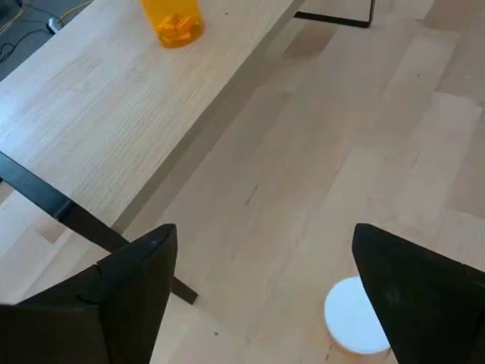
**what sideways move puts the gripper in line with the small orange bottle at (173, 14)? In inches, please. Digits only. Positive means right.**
-2

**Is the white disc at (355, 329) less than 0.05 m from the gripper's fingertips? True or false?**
false

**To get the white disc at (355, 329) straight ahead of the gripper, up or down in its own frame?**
down

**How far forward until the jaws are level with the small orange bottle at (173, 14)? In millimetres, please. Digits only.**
157

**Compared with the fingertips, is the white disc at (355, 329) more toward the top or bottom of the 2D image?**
bottom

